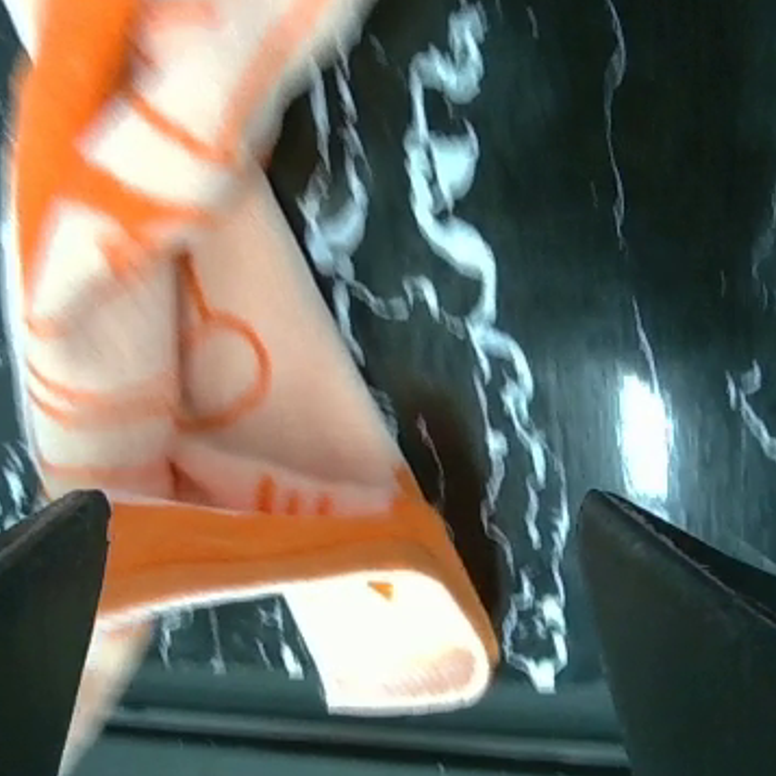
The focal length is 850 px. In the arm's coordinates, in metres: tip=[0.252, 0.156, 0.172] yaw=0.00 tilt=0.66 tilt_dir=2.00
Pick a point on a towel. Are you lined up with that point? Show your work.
Towel: at (190, 381)
Going straight down, the gripper lands at: (484, 337)
Error right in the image ~ -0.105 m
Error up in the image ~ -0.019 m
Image right, in the arm's axes = (cos(yaw), sin(yaw)) = (cos(0.00), sin(0.00)) = (1.000, 0.000)
Image up, in the arm's axes = (-sin(yaw), cos(yaw)) = (0.000, 1.000)
Move = error right * image right + error up * image up = -0.105 * (1.000, 0.000) + (-0.019) * (0.000, 1.000) = (-0.105, -0.019) m
Target = tip + move = (0.252, 0.156) + (-0.105, -0.019) = (0.147, 0.137) m
Length of the move = sqrt((-0.105)**2 + (-0.019)**2) = 0.107 m
Lined up (within 0.02 m)? 0.107 >= 0.02, so no
